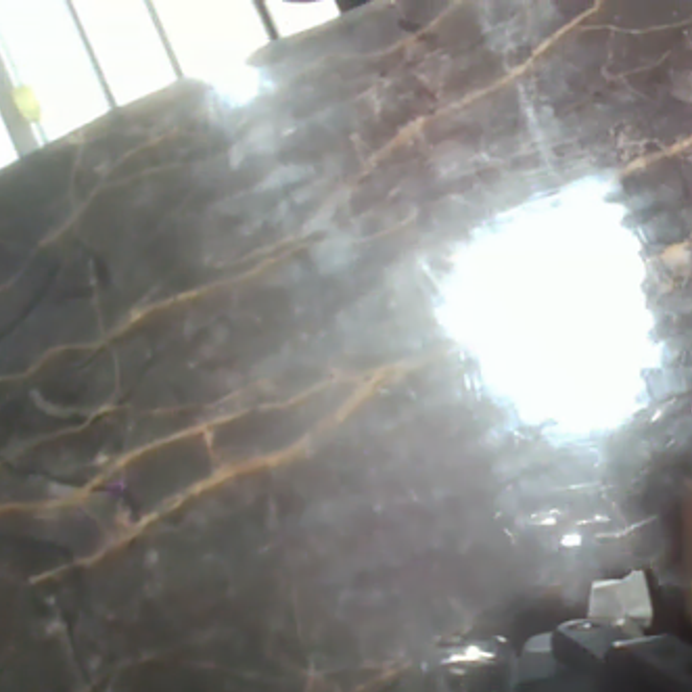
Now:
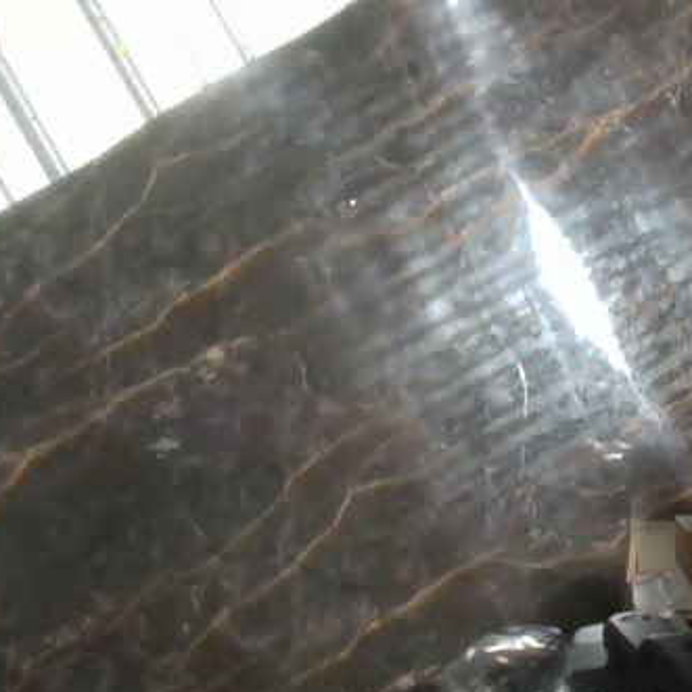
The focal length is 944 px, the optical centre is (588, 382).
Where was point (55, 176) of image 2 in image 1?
out of view
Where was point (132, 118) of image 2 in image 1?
out of view
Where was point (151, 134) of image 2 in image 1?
out of view
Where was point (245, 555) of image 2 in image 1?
out of view
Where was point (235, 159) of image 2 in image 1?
out of view
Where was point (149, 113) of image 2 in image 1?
out of view
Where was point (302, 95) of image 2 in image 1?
out of view
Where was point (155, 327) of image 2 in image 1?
out of view
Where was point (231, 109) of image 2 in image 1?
out of view
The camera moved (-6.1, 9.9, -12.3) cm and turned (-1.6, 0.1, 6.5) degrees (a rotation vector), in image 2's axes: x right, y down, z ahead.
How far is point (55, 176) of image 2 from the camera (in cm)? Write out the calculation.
Same point in image 1: out of view, so can't triangulate
Depth ≈ 37.0 cm
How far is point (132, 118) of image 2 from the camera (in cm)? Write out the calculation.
Same point in image 1: out of view, so can't triangulate
Depth ≈ 37.0 cm
